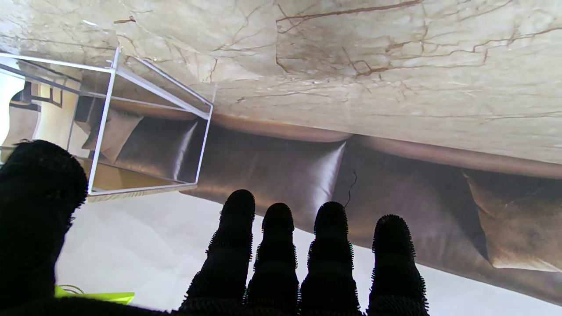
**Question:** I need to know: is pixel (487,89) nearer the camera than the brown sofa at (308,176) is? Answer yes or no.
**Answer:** Yes.

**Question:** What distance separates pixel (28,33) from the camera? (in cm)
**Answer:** I'd estimate 29.1 centimeters.

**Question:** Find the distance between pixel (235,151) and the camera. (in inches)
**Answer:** 22.9 inches from the camera.

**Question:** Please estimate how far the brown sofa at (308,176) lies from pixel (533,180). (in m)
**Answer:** 0.376 meters

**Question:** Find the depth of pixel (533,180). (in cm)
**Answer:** The depth is 38.7 centimeters.

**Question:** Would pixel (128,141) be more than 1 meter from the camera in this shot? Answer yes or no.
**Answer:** No.

